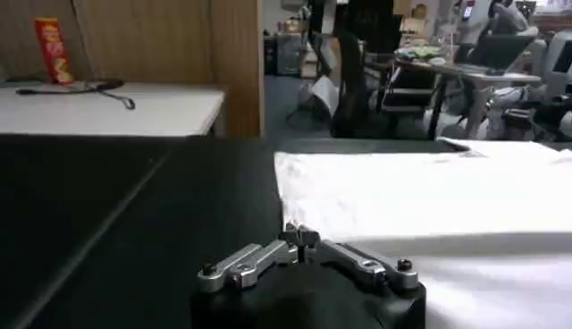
In the depth comparison of the T-shirt at column 429, row 191 and the point at column 480, row 14, the closer one is the T-shirt at column 429, row 191.
The camera depth at the point at column 273, row 206 is 0.387 m.
The straight-line distance between the T-shirt at column 429, row 191 and the point at column 21, row 217 is 0.524 m.
The point at column 323, row 225 and the point at column 164, row 213 sit about 0.196 m from each other.
Measured point to point, the point at column 480, row 14 and the point at column 219, row 147 are 3.014 m apart.
The depth of the point at column 506, row 251 is 0.312 m.
From the viewpoint of this photo, the point at column 219, row 147 is 0.561 m away.
